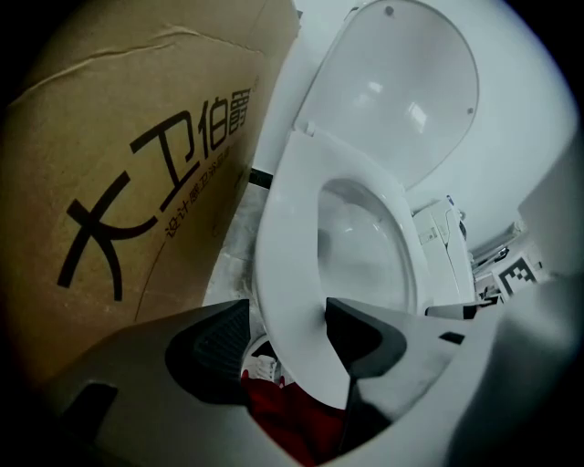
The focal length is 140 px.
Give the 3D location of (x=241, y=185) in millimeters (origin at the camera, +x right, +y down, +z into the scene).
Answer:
(-183, -180, 480)

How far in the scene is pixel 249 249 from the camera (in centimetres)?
50.6

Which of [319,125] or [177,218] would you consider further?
[319,125]

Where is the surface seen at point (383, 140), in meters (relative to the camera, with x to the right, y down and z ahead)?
(0.201, -0.202, 0.232)

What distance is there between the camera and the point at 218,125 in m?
0.148

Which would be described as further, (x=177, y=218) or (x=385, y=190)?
(x=385, y=190)

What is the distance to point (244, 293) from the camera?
44.2cm

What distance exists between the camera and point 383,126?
8.19 inches

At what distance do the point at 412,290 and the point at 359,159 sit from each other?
30.0 centimetres

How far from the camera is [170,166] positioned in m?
0.096

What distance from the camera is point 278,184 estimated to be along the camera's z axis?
0.516 feet

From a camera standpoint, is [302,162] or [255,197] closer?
[302,162]

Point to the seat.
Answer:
(284,256)

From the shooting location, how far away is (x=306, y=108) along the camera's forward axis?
20.4 cm

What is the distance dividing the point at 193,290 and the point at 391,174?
0.559 m

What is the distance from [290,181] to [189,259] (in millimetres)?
214

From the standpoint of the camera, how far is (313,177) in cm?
18.5

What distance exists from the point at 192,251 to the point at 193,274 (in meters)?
0.066
